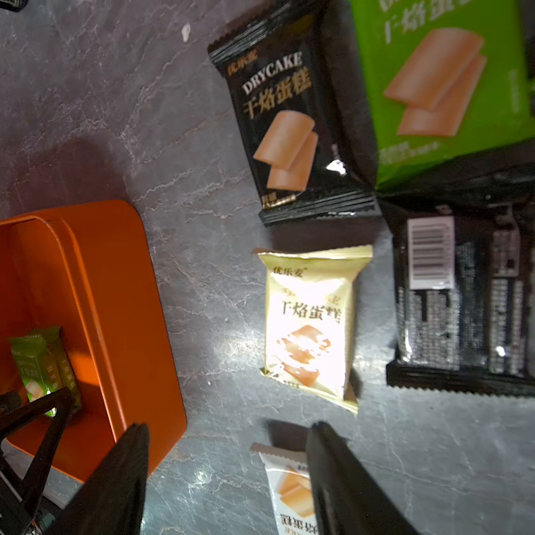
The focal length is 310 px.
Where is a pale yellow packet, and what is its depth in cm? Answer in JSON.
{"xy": [310, 280], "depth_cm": 14.8}
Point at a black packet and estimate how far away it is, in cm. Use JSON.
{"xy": [462, 225], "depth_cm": 11.4}
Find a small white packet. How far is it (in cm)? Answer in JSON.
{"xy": [285, 464], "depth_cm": 18.6}
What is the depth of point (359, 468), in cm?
6.8
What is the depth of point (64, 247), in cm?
16.6
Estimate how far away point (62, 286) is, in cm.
27.7
